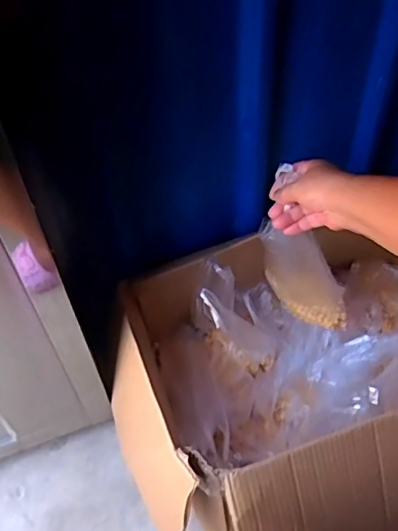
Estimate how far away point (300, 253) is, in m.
0.659
